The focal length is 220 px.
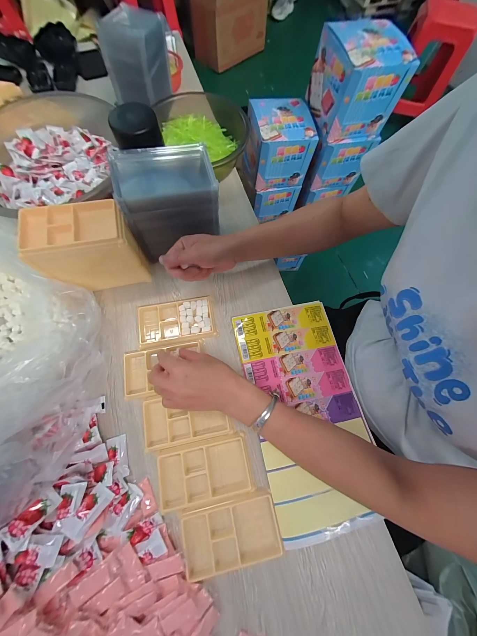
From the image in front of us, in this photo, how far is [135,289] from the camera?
1.404 ft

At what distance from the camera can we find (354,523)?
0.31 meters

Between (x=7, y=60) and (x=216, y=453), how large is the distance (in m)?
1.16

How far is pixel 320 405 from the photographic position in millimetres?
361

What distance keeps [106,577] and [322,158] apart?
894 mm

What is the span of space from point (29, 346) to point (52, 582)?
301 mm

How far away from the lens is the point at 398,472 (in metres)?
0.23

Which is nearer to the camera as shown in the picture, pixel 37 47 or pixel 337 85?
pixel 337 85

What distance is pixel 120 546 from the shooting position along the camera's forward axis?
0.29m

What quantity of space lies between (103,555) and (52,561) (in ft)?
0.18

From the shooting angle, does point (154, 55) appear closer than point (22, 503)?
No

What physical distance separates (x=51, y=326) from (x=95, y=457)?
0.693 feet

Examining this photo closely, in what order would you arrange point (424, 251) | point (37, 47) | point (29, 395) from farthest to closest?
point (37, 47) > point (29, 395) > point (424, 251)

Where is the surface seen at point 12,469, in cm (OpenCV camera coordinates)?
(-24.6, 16.4, 24.4)

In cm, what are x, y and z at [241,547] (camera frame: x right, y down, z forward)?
(0.4, 30.9, 30.1)

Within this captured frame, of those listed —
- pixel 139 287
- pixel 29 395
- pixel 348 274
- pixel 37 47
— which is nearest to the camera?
pixel 29 395

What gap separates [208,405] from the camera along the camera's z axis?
0.30m

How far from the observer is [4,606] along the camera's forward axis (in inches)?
9.46

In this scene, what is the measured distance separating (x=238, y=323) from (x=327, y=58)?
0.63 meters

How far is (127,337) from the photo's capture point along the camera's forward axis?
15.81 inches

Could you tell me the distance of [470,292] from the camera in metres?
0.20

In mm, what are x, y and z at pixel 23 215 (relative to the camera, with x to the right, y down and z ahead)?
(-305, -146, 318)

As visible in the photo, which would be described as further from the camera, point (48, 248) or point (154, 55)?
point (154, 55)
